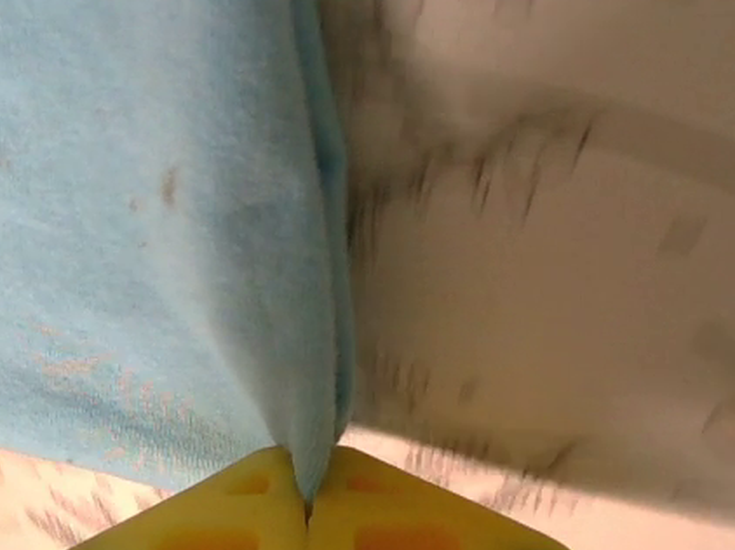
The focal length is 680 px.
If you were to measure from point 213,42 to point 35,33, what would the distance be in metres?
0.027

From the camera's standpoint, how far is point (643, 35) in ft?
0.202

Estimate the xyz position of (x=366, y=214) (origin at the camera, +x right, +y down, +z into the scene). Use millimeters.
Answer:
(0, -7, 83)

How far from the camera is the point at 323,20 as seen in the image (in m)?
0.071

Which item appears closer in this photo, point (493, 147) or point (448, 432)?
point (493, 147)

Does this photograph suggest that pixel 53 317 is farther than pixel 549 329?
Yes

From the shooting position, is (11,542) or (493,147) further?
(11,542)

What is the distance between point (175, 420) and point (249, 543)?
0.154ft

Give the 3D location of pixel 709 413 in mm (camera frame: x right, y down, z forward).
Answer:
(38, 15, 82)

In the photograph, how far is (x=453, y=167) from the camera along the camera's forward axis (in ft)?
0.248

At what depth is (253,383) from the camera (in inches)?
3.91

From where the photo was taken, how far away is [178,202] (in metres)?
0.086

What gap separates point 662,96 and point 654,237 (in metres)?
0.015

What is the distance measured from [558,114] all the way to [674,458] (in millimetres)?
46

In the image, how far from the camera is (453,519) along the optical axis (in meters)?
0.074

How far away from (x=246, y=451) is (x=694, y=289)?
0.228ft

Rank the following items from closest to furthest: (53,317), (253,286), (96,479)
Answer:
(253,286) < (53,317) < (96,479)

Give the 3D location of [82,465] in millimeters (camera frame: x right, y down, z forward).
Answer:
(-57, 38, 134)

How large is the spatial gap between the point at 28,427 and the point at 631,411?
111mm

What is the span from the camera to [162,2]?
7.1 cm

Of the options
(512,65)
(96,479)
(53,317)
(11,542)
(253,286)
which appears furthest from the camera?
(11,542)

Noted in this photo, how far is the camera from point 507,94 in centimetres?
6.9

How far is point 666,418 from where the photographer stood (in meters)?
0.084
